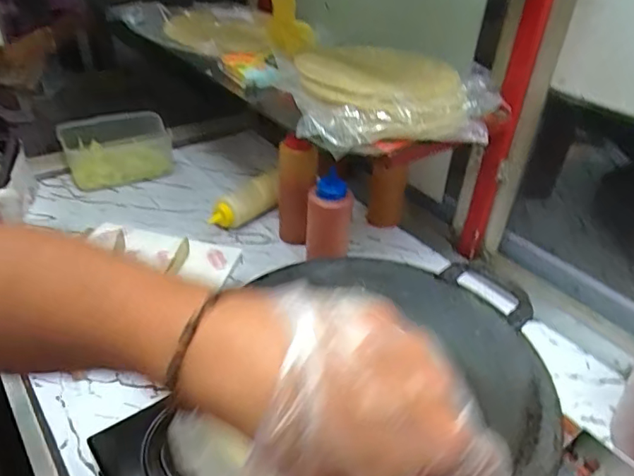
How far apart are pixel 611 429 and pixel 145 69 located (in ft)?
4.371

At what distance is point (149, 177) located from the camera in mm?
1067

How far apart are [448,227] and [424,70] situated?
0.353 metres

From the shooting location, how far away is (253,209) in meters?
0.971

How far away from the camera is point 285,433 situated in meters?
0.198

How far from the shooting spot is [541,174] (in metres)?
1.021

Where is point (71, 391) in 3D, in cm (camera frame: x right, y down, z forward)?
(-29.6, 18.5, 63.0)

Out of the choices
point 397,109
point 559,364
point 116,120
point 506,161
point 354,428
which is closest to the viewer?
point 354,428

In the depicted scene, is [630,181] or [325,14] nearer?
[325,14]

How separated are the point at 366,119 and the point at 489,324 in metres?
0.269

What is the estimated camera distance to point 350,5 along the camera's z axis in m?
0.818

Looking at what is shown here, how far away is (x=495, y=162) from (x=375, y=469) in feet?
2.172

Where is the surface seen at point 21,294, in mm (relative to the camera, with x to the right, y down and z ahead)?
(-164, 31, 289)

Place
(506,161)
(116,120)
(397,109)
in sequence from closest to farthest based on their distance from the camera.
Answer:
(397,109)
(506,161)
(116,120)

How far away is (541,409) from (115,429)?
15.30 inches

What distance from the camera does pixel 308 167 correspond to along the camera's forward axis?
2.835 feet

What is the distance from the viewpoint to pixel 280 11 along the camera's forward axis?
0.789m

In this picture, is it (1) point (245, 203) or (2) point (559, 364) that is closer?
(2) point (559, 364)

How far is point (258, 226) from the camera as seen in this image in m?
0.955

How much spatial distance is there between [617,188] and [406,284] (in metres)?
0.588

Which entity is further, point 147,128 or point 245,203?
point 147,128

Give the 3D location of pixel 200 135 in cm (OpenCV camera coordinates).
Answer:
(-28.6, -24.9, 127.6)

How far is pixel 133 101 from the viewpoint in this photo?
154.2cm
